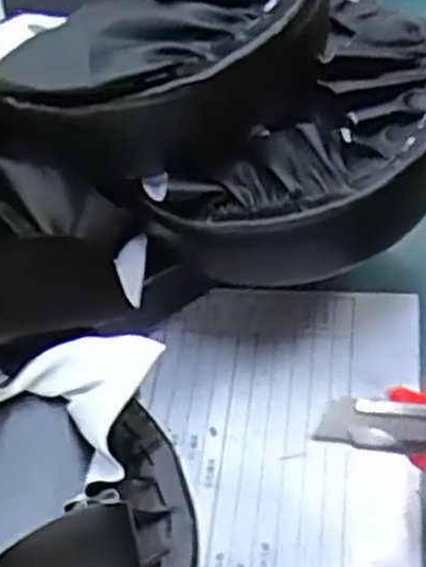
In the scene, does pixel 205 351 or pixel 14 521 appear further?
pixel 205 351

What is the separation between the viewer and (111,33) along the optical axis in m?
0.365

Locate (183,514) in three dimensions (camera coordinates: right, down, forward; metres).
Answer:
(-0.012, 0.094, 0.332)

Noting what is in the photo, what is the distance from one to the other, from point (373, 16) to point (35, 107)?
0.183 meters

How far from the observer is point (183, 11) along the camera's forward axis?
36.2cm

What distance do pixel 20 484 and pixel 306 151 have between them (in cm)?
18.6

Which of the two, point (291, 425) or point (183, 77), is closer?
point (183, 77)

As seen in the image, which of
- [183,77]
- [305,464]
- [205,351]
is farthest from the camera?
[205,351]

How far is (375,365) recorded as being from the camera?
0.436 meters

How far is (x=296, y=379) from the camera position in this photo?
1.423ft

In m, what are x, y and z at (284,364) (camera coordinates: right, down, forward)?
(0.038, 0.043, 0.441)

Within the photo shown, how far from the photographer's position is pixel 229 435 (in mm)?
415

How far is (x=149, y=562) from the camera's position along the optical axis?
31.7 centimetres

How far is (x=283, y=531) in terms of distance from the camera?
1.248 ft

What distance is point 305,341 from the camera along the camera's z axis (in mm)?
449

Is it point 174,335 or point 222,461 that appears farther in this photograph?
point 174,335

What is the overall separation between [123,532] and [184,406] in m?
0.151

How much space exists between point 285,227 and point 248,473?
4.82 inches

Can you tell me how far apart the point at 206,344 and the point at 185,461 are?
0.236 feet

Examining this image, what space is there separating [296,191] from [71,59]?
10.7 centimetres

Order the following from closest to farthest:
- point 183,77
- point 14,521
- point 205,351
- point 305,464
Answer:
point 14,521
point 183,77
point 305,464
point 205,351

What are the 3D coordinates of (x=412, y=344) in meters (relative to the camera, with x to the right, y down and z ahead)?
(0.107, 0.033, 0.443)

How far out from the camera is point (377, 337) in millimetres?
446
